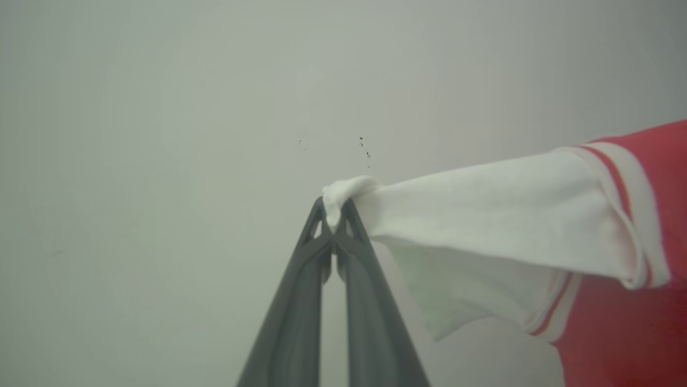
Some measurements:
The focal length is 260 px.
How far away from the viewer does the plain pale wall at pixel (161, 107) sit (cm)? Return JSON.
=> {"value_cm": 38.5}
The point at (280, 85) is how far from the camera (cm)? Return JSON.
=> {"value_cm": 38.1}
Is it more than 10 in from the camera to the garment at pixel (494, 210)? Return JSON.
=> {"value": false}
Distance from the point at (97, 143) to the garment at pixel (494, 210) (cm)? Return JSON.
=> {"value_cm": 49.8}
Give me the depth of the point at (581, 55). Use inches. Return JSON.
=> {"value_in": 14.9}
